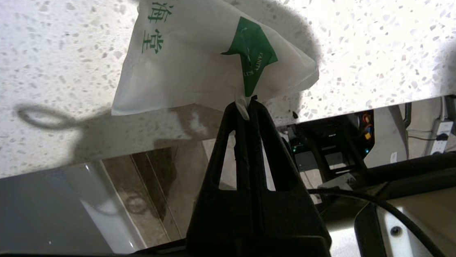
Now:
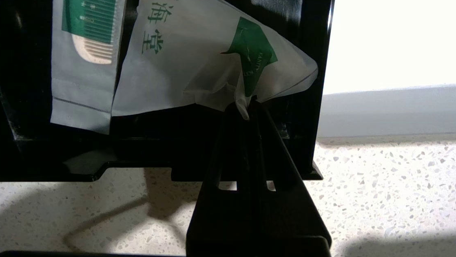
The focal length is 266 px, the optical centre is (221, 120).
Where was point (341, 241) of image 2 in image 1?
[444, 41]
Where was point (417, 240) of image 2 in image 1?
out of view
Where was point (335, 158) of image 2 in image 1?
out of view
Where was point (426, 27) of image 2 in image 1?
out of view
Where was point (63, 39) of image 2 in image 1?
out of view
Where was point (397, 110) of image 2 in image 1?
out of view
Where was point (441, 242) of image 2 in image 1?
out of view
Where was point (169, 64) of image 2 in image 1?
moved
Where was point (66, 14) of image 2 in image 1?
out of view
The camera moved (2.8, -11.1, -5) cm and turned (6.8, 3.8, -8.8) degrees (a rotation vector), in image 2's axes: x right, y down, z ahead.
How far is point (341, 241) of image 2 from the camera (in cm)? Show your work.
Match in image 1: (444, 41)
Lens distortion: small
With the camera's turn undone = (444, 41) rotated by (-6.8, -3.8, 8.8) degrees = (418, 108)
Parallax in y = 108 - 241 = -133 px
Pixels from centre = 108 - 120 = -12 px
Depth = (focal length · move down - pixels from centre · move ahead) / parallax = (266 · (-11.1) - (-12) · (-5)) / (-133) = (-2952.6 - 60) / (-133) = -3012.6 / (-133) = 22.7 cm
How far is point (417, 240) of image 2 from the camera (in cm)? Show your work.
Match in image 1: out of view, so can't triangulate
Depth by eye ≈ 22.3 cm
